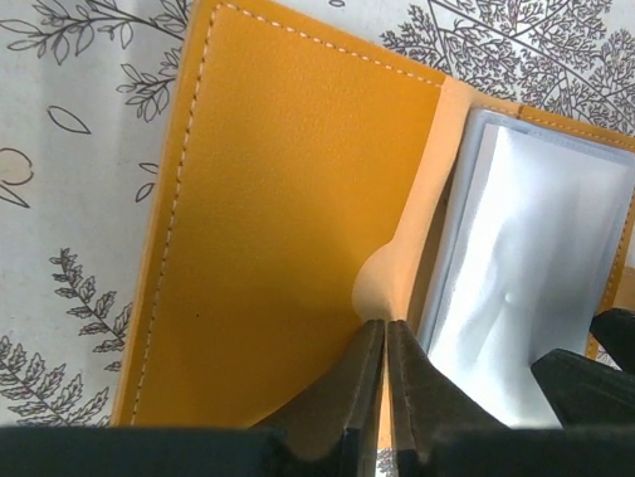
What's the depth to the spot at pixel (473, 378)?
The depth of the spot at pixel (473, 378) is 154 millimetres.

Distance, the spot at pixel (601, 244) to the spot at pixel (67, 262)?
The real-world distance between the spot at pixel (601, 244) and the spot at pixel (67, 262) is approximately 147 millimetres.

What is the depth separation between the spot at pixel (67, 262) and the spot at pixel (546, 92), the farther of the two?
Behind the spot at pixel (67, 262), at a greater camera distance, sits the spot at pixel (546, 92), by 37 millimetres.

Looking at this photo, what's the depth of the spot at pixel (601, 244)?
The spot at pixel (601, 244) has a depth from the camera of 160 millimetres.

Estimate depth: the spot at pixel (237, 191).
Along the camera's viewing axis, the spot at pixel (237, 191) is 117 millimetres out.

